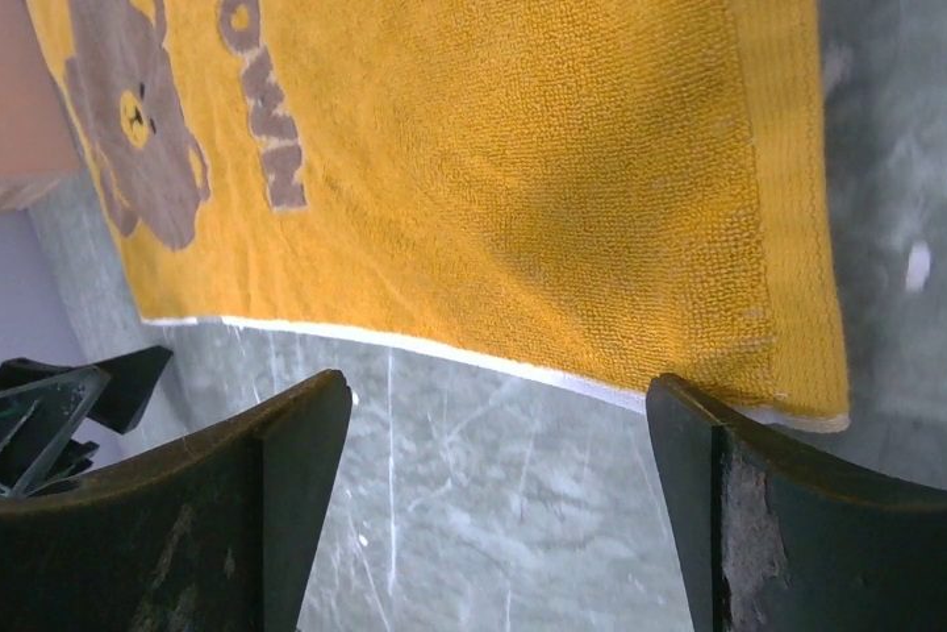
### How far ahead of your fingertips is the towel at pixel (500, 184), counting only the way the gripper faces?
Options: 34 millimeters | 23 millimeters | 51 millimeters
51 millimeters

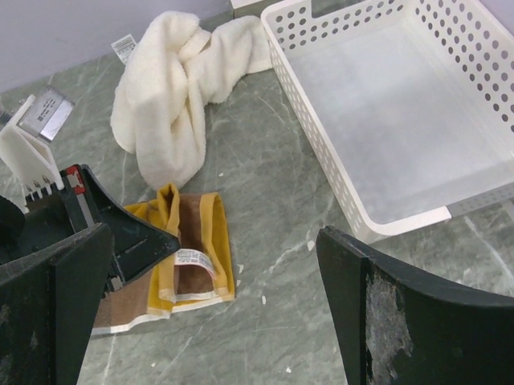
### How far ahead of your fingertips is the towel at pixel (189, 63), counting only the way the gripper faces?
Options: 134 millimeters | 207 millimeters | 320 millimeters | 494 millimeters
320 millimeters

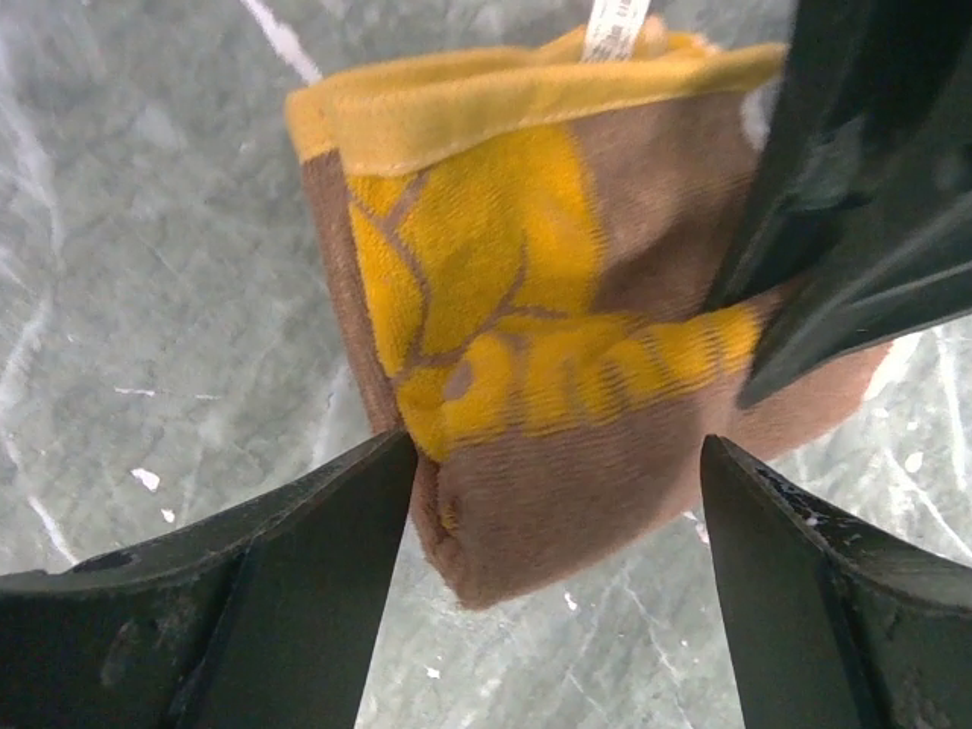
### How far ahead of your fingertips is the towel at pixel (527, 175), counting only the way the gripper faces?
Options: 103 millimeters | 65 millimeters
65 millimeters

